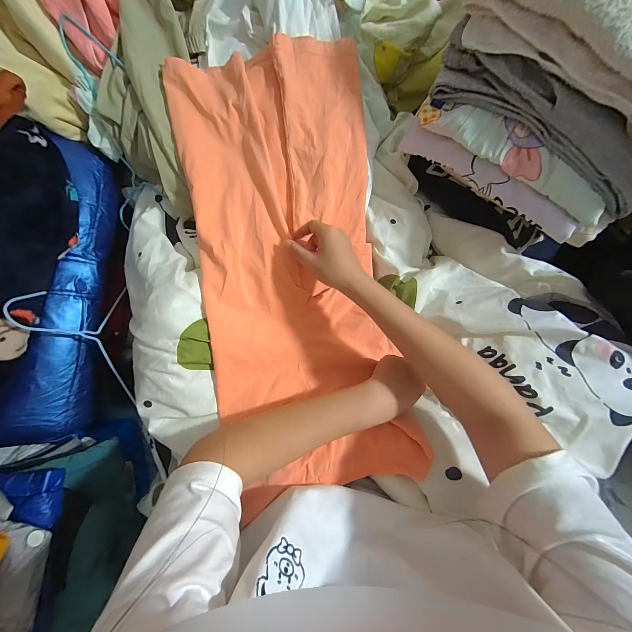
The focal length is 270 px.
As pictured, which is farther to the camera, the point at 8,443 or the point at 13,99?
the point at 8,443

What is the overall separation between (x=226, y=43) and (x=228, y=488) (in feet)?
2.039

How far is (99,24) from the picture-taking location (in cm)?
39.0

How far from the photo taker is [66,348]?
0.406m

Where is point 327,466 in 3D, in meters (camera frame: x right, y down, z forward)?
(0.014, 0.189, 0.341)

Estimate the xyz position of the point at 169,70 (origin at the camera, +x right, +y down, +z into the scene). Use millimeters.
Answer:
(-213, -357, 396)

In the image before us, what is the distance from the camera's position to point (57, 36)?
0.403 meters

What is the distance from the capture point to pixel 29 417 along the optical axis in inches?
15.15

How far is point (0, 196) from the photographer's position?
336mm

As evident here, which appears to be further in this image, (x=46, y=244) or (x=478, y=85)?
(x=46, y=244)

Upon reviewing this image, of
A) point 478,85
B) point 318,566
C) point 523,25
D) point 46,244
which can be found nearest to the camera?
point 318,566

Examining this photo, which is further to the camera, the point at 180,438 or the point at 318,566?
the point at 180,438

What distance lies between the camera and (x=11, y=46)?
423 mm

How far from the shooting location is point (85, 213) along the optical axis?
428mm

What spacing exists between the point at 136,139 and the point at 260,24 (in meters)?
0.255

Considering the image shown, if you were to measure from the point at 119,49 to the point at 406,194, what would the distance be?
0.484 m

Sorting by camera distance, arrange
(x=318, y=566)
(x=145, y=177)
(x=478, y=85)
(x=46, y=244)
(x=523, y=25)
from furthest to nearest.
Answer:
(x=145, y=177), (x=46, y=244), (x=478, y=85), (x=523, y=25), (x=318, y=566)

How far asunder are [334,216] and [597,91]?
0.313 metres

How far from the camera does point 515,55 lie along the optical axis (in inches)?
12.13

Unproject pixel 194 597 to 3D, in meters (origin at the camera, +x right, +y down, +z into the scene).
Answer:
(-0.085, 0.197, 0.190)

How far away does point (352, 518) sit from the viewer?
0.993 feet

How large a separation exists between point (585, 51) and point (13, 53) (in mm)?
765

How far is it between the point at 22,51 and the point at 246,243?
488 mm
